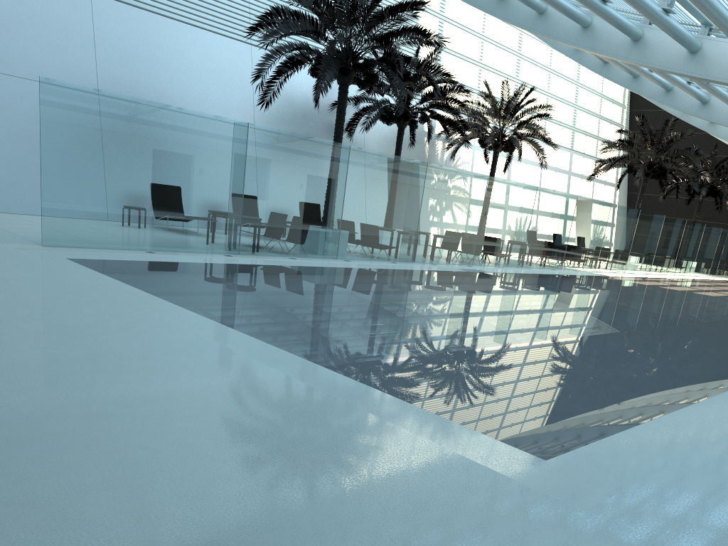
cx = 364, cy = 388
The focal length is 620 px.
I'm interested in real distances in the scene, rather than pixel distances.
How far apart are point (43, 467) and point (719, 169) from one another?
127 feet

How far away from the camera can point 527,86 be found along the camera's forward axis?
102 ft

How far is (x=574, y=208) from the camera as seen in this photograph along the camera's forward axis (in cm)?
2246

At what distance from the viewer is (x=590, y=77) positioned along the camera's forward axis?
1394 inches

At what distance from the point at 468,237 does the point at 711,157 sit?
23986mm

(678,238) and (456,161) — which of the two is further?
(678,238)

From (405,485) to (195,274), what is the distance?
766cm

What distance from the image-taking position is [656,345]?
944cm

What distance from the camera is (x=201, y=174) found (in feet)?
39.8

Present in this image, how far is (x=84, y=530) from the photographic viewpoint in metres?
2.59

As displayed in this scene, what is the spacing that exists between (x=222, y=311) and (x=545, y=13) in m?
8.08

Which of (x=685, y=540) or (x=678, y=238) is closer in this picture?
(x=685, y=540)

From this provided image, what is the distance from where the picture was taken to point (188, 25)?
18145 mm

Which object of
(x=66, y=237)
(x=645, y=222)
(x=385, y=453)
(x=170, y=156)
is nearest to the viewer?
(x=385, y=453)

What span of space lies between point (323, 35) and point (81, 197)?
23.4 ft

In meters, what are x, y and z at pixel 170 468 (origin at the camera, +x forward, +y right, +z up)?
(3.25, -1.01, -0.42)

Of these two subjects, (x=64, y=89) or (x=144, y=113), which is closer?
(x=64, y=89)

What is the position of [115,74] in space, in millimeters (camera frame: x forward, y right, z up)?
(16799, -6734, 8512)

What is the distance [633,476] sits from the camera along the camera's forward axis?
4.06 m

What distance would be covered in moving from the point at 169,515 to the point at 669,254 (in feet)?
106

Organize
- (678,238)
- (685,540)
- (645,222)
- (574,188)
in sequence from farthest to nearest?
(574,188)
(678,238)
(645,222)
(685,540)

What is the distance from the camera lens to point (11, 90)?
49.5ft

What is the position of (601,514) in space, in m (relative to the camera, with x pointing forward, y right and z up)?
(3.41, 1.30, -0.69)
